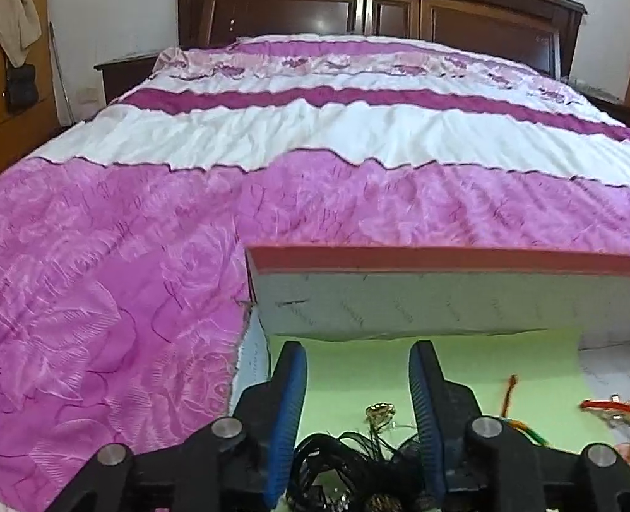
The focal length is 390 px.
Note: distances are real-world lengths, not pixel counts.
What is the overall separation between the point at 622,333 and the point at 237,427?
0.840 ft

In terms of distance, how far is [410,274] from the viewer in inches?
6.76

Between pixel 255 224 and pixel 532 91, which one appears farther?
pixel 532 91

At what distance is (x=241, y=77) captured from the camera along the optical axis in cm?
94.3

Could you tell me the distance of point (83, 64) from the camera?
1.690 metres

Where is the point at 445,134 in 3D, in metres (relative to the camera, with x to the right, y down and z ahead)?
(0.197, -0.186, 0.548)

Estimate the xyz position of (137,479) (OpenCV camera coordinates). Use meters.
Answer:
(-0.039, 0.046, 0.066)

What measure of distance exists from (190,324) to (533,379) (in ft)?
0.687

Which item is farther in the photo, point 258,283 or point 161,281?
point 161,281

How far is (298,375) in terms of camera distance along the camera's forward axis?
0.105 meters

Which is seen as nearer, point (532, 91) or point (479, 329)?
point (479, 329)

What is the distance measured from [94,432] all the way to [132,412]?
25 millimetres

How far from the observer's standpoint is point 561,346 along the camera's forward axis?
201 millimetres

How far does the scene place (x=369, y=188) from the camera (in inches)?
15.08

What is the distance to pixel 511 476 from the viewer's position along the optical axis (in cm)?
5.7

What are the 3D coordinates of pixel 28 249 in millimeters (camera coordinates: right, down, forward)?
(-265, -7, 285)

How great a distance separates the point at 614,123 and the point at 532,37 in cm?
86.0

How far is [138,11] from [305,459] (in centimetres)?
214.1

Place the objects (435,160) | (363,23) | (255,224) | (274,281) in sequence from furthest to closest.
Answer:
(363,23), (435,160), (255,224), (274,281)

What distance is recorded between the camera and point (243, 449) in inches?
2.95

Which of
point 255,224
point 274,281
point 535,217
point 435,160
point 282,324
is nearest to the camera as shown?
point 274,281

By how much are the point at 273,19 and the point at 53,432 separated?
1760mm

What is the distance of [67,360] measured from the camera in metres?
0.191
